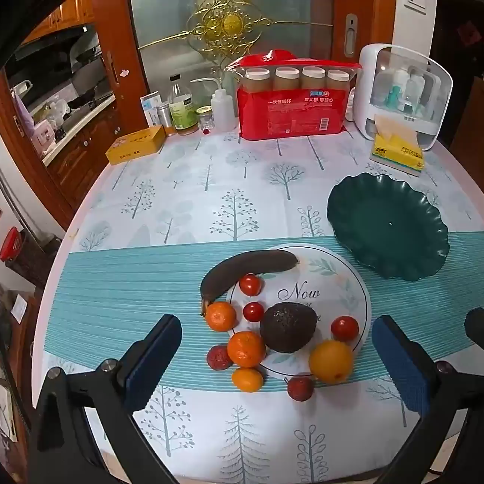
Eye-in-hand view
Give me the range from the camera to the dark banana. (Unit: millimetres)
Answer: 309
What's the camera's distance to the avocado in millimetres?
Answer: 235
Which of the two, the round white mat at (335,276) or the table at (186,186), is further from the camera?
Answer: table
Let's figure out how wide the avocado is. (Unit: millimetres)
Answer: 62
